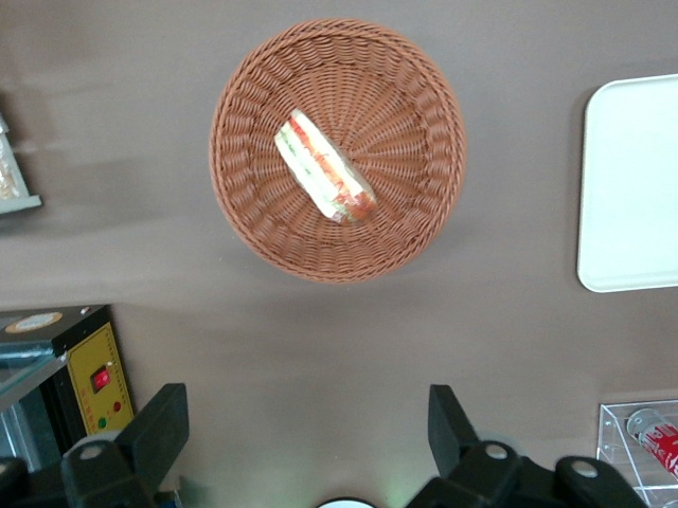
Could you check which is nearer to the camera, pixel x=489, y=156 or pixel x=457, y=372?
pixel x=489, y=156

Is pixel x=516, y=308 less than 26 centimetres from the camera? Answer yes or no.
no

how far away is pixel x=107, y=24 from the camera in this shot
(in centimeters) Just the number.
48.8

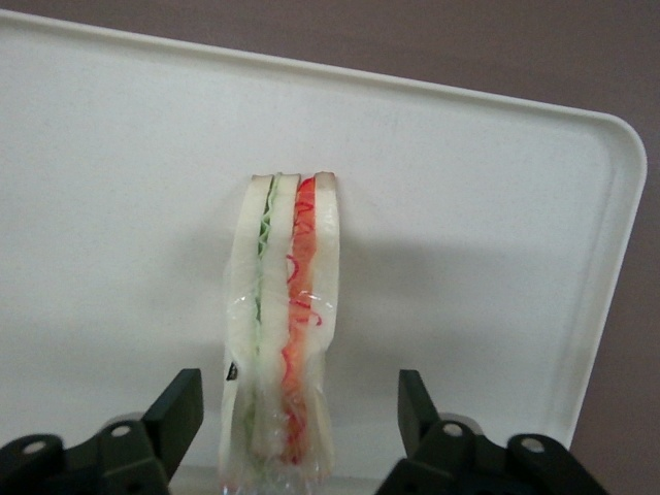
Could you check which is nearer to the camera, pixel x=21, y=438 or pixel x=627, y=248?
pixel x=21, y=438

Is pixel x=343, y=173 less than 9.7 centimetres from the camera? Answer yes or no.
no

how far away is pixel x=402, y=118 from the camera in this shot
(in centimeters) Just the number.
22.1

